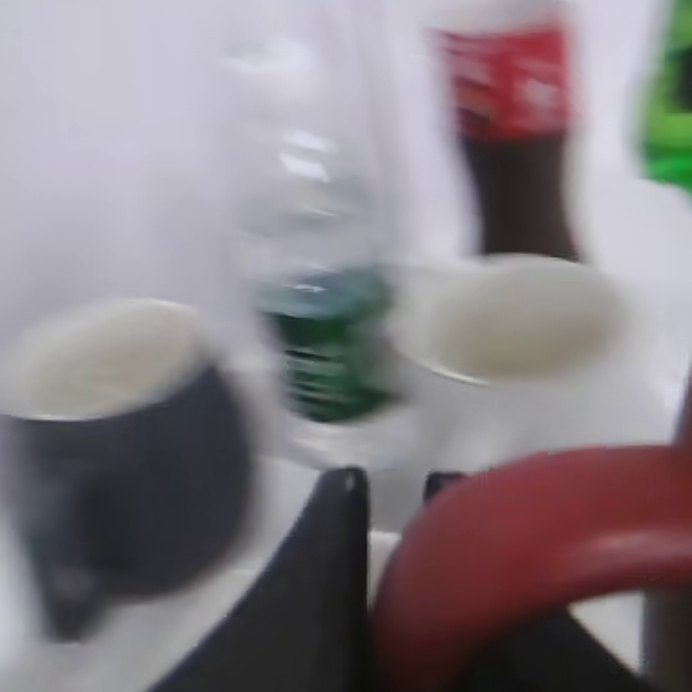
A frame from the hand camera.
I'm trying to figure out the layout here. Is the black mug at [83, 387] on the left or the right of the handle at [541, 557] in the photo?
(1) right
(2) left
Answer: 2
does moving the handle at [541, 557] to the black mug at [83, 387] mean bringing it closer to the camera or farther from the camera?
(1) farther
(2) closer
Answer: 1
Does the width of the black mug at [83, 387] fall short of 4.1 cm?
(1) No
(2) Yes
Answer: 1
